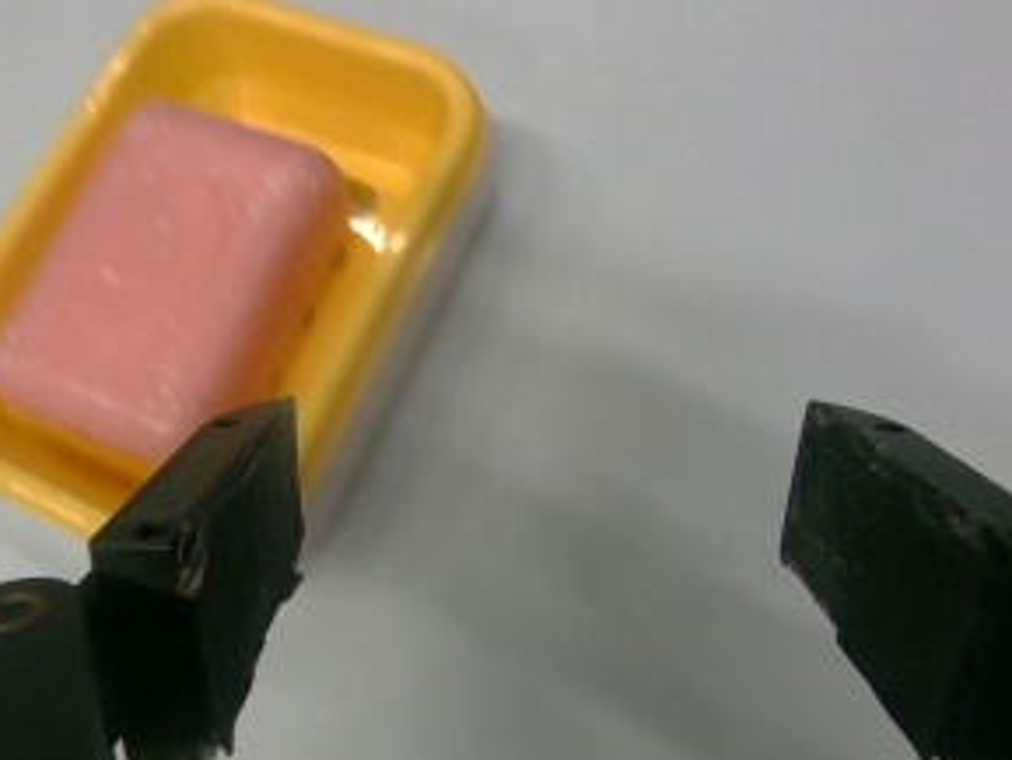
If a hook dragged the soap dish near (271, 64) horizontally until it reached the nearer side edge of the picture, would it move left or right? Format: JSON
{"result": "left"}

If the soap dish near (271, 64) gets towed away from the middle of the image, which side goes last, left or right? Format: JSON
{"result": "right"}

